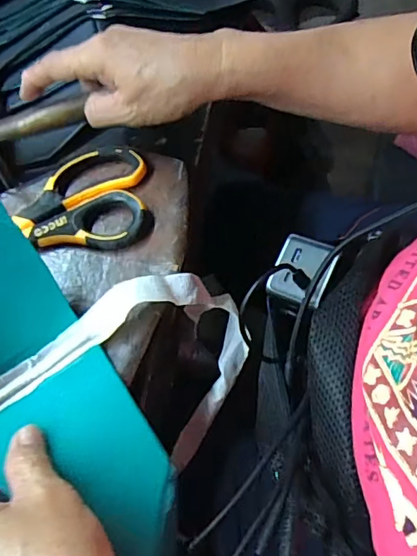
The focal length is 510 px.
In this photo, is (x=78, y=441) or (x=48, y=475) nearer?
(x=48, y=475)

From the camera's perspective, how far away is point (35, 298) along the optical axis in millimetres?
323

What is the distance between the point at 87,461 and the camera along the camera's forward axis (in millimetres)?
306

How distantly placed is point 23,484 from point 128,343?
0.106 metres

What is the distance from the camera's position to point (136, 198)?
0.370 metres

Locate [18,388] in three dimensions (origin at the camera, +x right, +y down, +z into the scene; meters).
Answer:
(-0.111, 0.063, 0.316)

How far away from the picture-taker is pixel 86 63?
1.094 ft

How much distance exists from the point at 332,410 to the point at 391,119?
8.10 inches

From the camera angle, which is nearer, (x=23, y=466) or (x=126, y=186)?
(x=23, y=466)

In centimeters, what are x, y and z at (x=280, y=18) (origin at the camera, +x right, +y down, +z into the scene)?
(21.1, -75.8, 141.3)

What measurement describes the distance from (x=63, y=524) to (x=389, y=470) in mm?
145

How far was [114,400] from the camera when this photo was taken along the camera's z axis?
1.060ft

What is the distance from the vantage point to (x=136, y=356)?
33.7cm

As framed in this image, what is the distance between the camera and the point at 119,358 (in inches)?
13.22

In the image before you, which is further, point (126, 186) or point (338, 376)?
point (126, 186)

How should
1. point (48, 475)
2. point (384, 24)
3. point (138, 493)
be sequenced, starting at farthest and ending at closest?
point (384, 24)
point (138, 493)
point (48, 475)

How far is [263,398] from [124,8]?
0.346 m

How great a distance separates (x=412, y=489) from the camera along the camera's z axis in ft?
0.750

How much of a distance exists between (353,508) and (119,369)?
16.6 cm

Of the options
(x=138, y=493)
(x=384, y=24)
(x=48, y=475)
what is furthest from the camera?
(x=384, y=24)

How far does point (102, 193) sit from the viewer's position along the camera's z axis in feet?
1.234

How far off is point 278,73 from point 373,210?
238 mm

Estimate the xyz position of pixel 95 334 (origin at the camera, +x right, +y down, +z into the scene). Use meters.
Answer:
(-0.070, 0.034, 0.331)
